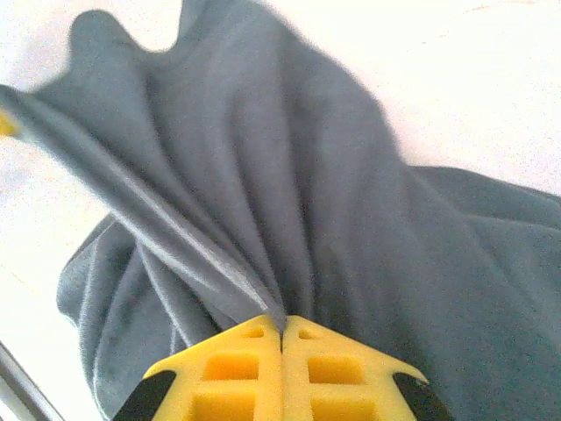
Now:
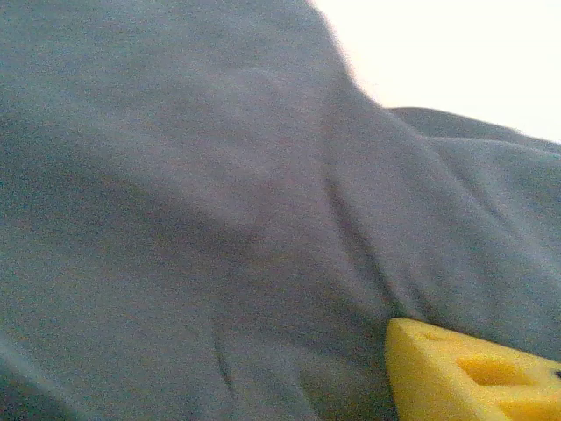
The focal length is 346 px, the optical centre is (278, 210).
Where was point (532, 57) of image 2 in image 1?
out of view
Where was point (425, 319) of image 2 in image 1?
on the gripper
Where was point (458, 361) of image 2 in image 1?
on the gripper
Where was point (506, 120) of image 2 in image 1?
out of view
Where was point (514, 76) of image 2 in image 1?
out of view
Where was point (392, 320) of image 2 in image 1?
on the gripper
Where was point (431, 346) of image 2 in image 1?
on the gripper
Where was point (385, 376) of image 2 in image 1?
moved
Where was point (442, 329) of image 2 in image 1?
on the gripper
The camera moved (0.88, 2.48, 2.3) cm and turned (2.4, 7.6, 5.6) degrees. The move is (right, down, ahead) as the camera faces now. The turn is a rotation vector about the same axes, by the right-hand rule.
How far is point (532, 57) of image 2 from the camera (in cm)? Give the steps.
Same point in image 1: out of view, so can't triangulate
Depth ≈ 14.9 cm
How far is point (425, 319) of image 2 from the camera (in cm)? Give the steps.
Same point in image 1: it moves with the camera, so can't triangulate
Depth ≈ 8.8 cm
